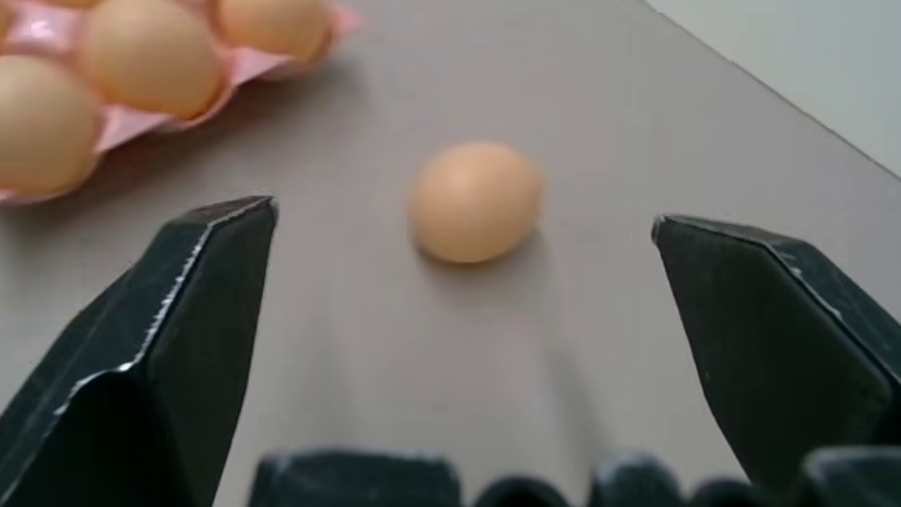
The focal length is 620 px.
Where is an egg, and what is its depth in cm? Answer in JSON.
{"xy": [16, 121], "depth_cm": 16.0}
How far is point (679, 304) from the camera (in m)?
0.096
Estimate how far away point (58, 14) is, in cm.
19.7
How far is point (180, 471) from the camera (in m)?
0.062
